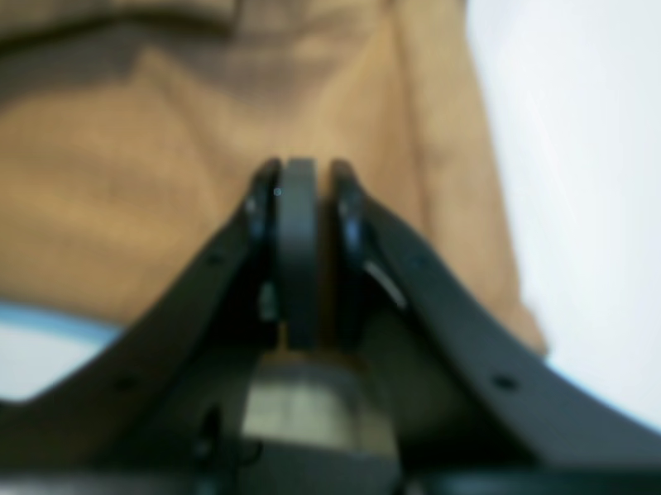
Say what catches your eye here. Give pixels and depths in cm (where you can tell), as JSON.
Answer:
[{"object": "folded sleeve", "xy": [21, 5]}, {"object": "cloth", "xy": [36, 180], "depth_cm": 12.9}]

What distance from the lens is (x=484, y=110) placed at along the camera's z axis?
0.429 feet

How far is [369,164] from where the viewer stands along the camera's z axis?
0.125m

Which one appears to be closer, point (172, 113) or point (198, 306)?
point (198, 306)

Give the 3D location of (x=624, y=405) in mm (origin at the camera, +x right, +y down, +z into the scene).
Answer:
(79, 42, 126)

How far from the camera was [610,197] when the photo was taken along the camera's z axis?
131 millimetres

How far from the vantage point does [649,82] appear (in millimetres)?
131

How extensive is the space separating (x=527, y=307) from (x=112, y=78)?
137 millimetres

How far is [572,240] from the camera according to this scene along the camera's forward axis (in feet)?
0.428

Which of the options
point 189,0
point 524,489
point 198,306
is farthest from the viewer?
point 189,0

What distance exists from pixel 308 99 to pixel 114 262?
72 mm

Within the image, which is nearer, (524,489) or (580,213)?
(524,489)

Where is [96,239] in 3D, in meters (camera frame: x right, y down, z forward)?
(-0.067, -0.002, 0.128)

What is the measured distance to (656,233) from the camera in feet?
0.424

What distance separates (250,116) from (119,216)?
0.155 feet

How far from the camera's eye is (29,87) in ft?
0.432

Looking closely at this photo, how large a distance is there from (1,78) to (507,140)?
153mm

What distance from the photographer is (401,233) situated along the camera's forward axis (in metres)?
0.090
